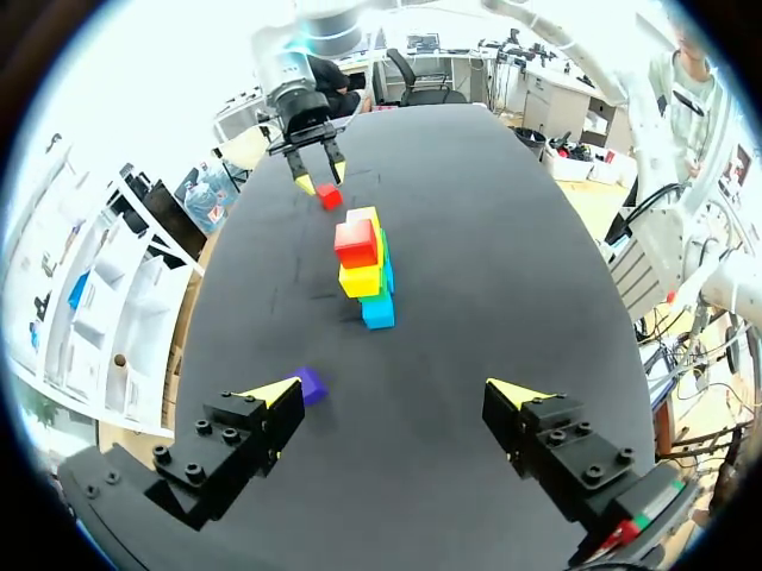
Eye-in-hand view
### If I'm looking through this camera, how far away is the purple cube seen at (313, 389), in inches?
9.0 in.

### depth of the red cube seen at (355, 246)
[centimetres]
19.8 cm.

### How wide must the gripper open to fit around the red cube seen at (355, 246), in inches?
1.3 in.

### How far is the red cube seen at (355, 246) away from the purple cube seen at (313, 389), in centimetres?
14.6 cm.

